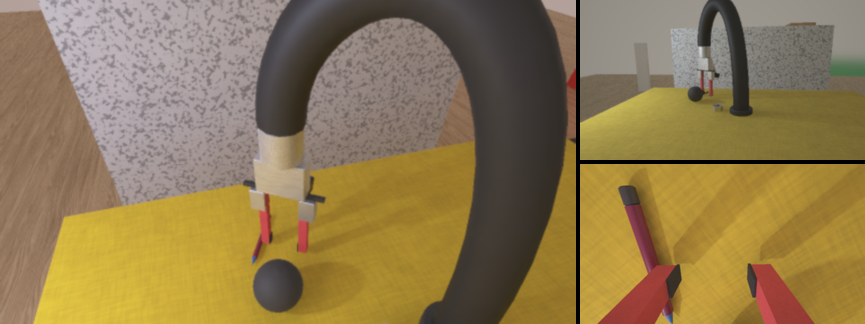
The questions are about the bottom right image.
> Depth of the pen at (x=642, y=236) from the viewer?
0.085 metres.
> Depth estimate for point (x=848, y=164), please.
0.082 metres.
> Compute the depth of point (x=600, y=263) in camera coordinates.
0.099 metres.
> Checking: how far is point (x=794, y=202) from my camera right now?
0.088 metres.
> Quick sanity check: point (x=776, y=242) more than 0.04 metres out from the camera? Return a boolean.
True
